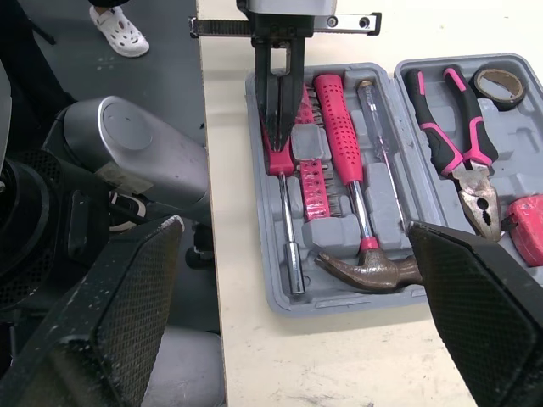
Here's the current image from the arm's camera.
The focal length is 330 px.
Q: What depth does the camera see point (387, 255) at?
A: Roughly 8.9 inches from the viewpoint.
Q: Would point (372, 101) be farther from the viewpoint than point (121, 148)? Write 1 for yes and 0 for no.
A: 0
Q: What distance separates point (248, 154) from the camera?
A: 10.6 inches or so.
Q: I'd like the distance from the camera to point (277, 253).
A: 8.9 inches from the camera.
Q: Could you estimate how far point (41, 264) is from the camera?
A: Roughly 9.5 inches.
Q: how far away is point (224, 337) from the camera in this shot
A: It's 8.4 inches away.
